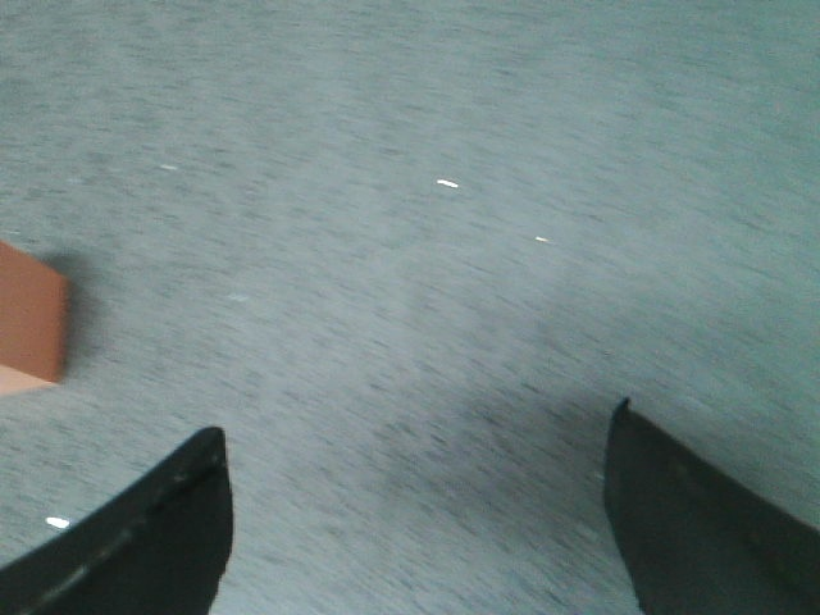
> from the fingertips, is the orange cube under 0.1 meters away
No.
